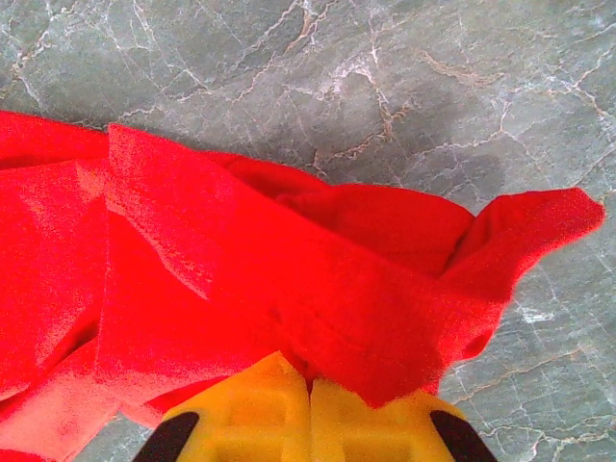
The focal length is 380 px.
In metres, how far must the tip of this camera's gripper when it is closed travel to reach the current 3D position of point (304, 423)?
0.03

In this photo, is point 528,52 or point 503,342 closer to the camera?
point 528,52

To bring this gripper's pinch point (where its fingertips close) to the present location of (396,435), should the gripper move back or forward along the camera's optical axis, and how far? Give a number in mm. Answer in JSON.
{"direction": "back", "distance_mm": 36}

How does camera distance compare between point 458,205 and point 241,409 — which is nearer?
point 241,409

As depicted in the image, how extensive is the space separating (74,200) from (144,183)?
44mm

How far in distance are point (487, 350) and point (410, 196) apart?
76 millimetres

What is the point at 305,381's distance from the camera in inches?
2.94

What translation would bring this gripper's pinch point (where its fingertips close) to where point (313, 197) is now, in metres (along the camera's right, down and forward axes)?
(0.000, -0.046, 0.044)

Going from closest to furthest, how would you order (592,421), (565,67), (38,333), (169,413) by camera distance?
(169,413) → (565,67) → (592,421) → (38,333)

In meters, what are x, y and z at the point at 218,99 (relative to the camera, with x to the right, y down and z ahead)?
(-0.039, -0.053, 0.154)

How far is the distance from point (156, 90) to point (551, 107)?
153mm

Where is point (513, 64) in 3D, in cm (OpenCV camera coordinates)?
(6.8, -5.5, 12.6)

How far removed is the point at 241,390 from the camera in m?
0.07

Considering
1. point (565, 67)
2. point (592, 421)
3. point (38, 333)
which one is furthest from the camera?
point (38, 333)

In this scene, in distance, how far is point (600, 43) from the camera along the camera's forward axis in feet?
0.39

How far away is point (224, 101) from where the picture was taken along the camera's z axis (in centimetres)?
15.4

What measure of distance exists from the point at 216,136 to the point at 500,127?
110 millimetres

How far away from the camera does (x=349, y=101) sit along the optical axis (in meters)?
0.14

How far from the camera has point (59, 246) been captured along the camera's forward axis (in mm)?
167

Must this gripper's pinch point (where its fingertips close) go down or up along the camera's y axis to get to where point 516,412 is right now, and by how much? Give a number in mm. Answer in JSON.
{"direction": "down", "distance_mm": 43}

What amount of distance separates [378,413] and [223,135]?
0.13 metres

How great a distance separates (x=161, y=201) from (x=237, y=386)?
0.09 meters

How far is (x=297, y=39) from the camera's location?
14.1 centimetres

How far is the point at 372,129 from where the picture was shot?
0.14 metres

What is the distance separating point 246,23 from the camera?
5.65 inches

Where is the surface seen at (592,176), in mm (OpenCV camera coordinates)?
(97, -18, 129)

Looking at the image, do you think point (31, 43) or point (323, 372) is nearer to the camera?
point (323, 372)
